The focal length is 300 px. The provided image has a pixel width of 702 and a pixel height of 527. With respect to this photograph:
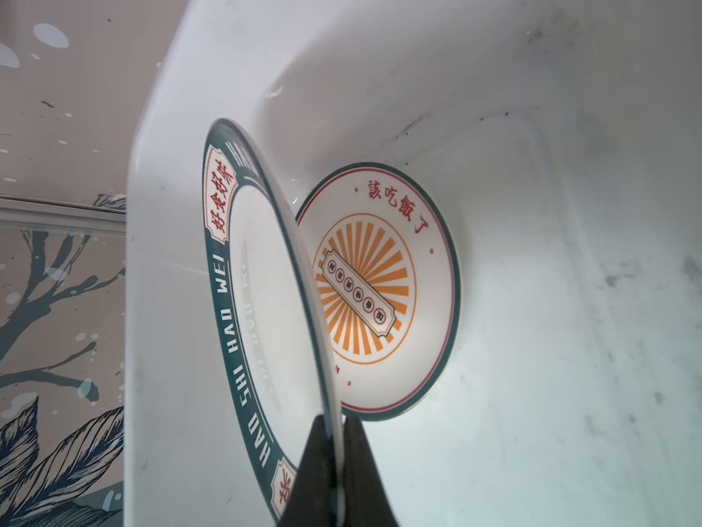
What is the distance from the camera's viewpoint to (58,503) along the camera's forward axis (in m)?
0.476

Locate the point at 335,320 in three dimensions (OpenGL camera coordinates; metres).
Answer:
(-0.014, -0.045, -0.248)

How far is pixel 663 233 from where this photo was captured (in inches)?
5.03

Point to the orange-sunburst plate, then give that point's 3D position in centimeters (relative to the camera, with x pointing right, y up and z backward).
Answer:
(378, 292), at (1.9, -1.9, -21.8)

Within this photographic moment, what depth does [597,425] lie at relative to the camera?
142 mm

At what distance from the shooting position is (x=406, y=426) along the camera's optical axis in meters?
0.208

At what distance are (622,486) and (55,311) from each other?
2.453 feet

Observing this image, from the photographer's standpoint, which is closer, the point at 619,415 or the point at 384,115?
the point at 619,415

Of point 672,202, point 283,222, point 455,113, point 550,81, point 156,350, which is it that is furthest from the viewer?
point 156,350

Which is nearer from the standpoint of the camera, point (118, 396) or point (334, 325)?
point (334, 325)

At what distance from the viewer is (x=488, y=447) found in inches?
6.81

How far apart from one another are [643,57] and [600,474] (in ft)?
0.576

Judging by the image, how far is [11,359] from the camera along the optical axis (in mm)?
461

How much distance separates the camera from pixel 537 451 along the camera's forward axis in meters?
0.157

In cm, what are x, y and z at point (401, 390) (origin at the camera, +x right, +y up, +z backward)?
(3.2, -7.6, -19.4)

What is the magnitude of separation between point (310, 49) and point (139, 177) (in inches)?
6.63

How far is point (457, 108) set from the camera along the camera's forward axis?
18.9 centimetres

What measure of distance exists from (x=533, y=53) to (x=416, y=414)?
0.210 metres
